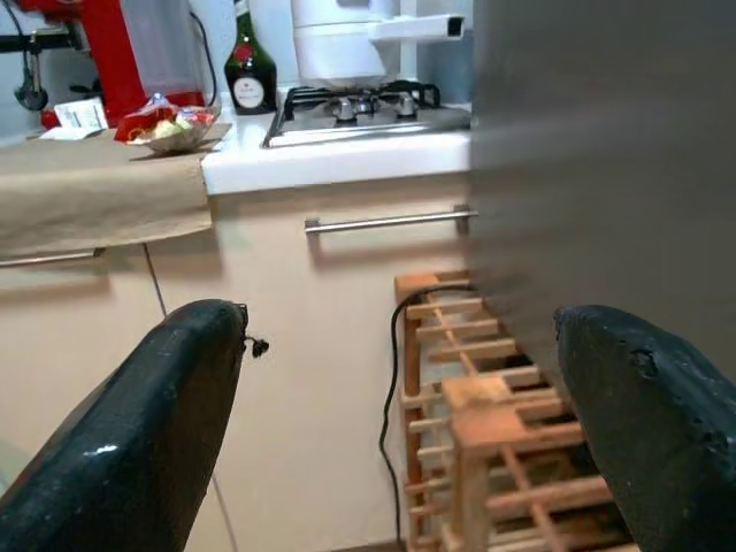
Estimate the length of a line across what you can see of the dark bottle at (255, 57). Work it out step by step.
Real span: about 7.6 cm
Opposite edges: (229, 57), (270, 57)
Apparent span = 270 - 229 = 41 px
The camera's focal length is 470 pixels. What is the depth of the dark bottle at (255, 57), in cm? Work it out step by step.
Distance from the camera = focal length * real span / apparent span = 470 * 7.6 / 41 = 87.1 cm
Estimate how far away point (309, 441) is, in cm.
67.5
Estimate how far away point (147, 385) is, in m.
0.064
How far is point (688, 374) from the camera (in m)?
0.066
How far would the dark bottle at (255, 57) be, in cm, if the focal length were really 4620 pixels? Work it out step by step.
Distance from the camera = focal length * real span / apparent span = 4620 * 7.6 / 41 = 856.4 cm
